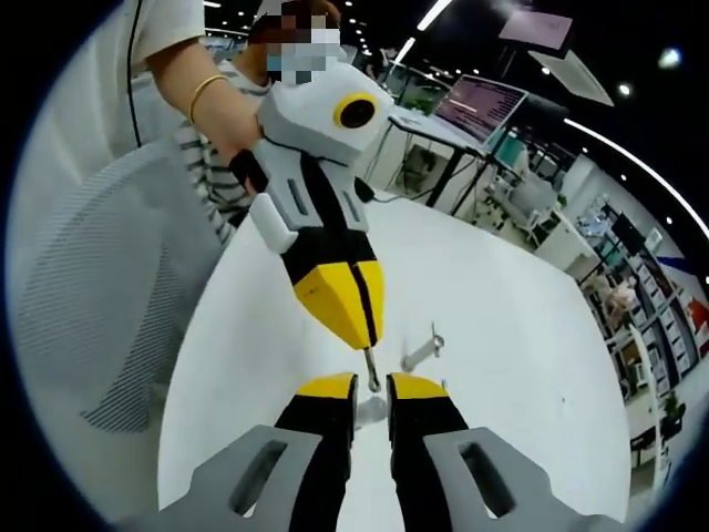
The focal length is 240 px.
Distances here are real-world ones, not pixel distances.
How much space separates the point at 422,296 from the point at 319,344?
169 mm

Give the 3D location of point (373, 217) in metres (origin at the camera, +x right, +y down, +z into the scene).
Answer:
(0.016, -0.099, 0.426)

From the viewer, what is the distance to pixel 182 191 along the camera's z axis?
19.1cm

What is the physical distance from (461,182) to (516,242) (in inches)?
68.79

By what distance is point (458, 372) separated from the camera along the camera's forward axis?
0.261 metres

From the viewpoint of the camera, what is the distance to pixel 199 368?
0.165 meters

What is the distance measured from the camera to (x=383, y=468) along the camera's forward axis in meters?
0.161

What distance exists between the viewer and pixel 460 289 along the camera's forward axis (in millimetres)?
375

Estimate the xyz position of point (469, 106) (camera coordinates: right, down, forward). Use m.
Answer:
(0.325, -0.515, 0.549)

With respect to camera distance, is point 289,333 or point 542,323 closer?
point 289,333

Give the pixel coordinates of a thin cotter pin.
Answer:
[372,368]

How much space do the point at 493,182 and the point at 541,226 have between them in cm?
136.8

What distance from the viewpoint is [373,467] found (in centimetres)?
16.0

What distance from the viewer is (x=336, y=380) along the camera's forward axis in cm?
9.9

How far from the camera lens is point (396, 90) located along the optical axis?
343.8 centimetres

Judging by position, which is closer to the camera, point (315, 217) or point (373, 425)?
point (315, 217)

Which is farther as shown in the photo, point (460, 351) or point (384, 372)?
point (460, 351)

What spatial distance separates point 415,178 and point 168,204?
258.7 centimetres
